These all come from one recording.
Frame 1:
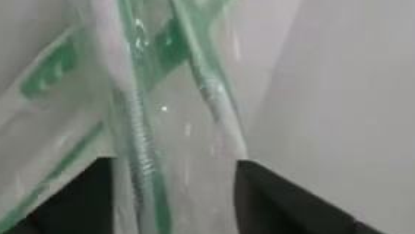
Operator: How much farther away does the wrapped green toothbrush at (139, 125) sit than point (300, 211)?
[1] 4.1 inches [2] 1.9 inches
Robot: [2] 1.9 inches
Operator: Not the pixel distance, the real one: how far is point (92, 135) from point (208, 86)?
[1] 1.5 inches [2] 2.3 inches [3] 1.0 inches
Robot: [1] 1.5 inches
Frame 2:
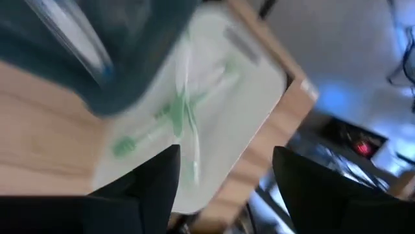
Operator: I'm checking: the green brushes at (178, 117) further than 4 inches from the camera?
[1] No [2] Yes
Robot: [2] Yes
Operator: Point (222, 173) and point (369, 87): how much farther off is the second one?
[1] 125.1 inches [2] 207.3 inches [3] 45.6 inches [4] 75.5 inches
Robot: [4] 75.5 inches
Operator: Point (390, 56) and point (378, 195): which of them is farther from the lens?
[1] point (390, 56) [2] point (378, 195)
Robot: [1] point (390, 56)
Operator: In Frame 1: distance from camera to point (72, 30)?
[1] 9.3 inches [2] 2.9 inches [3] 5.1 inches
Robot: [3] 5.1 inches
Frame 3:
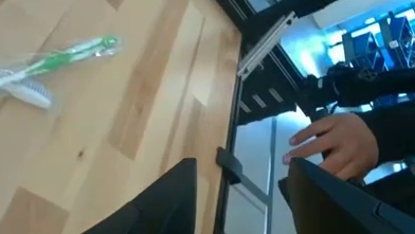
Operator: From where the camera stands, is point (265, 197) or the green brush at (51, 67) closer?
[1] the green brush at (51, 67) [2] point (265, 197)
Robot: [1] the green brush at (51, 67)
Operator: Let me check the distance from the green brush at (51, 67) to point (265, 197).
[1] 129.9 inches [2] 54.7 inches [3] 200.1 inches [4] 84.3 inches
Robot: [4] 84.3 inches
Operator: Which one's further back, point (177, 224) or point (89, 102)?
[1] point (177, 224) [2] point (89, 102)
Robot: [2] point (89, 102)
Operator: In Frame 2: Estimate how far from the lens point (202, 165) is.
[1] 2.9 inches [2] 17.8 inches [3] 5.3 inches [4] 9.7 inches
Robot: [4] 9.7 inches
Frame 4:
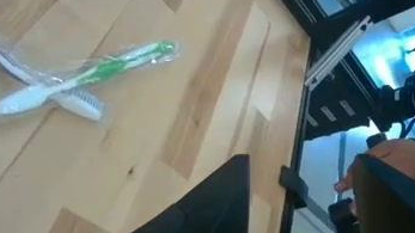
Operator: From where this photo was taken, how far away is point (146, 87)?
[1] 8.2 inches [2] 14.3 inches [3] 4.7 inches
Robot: [2] 14.3 inches
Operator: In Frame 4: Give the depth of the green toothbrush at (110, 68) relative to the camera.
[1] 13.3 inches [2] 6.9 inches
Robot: [1] 13.3 inches
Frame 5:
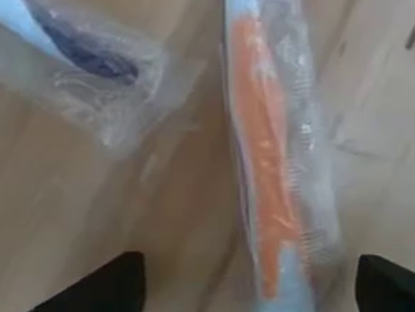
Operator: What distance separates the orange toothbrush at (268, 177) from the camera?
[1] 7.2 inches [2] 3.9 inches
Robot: [2] 3.9 inches
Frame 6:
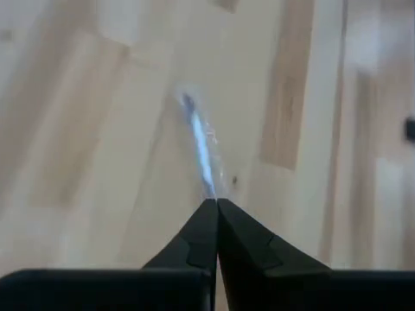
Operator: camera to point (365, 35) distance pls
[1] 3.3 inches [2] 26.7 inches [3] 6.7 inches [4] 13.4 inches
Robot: [4] 13.4 inches
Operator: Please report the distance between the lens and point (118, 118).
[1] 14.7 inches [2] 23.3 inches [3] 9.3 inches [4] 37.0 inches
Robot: [3] 9.3 inches
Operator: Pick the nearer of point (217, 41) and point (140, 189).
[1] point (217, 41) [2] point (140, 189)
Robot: [2] point (140, 189)
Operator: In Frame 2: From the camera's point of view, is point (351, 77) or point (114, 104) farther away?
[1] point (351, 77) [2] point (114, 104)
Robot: [1] point (351, 77)
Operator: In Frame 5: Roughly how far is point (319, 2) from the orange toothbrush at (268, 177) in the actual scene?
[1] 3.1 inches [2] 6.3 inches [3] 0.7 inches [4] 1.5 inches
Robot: [4] 1.5 inches
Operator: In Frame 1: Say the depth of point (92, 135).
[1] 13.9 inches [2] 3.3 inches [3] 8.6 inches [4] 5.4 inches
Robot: [4] 5.4 inches
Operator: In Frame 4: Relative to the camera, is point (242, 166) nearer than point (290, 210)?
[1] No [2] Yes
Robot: [2] Yes
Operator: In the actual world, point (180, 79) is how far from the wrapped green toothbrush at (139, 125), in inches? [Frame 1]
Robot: 0.9 inches.
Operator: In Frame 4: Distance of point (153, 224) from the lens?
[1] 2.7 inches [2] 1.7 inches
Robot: [1] 2.7 inches
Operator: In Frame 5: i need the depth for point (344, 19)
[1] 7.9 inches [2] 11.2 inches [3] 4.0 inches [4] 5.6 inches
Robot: [3] 4.0 inches
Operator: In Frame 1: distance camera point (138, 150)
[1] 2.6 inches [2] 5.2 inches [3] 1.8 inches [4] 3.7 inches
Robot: [2] 5.2 inches
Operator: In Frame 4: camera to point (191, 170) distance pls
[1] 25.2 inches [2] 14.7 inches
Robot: [2] 14.7 inches
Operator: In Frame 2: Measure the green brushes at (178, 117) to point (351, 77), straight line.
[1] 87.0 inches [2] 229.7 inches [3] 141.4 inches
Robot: [1] 87.0 inches
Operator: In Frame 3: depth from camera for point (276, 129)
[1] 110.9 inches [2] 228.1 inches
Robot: [1] 110.9 inches
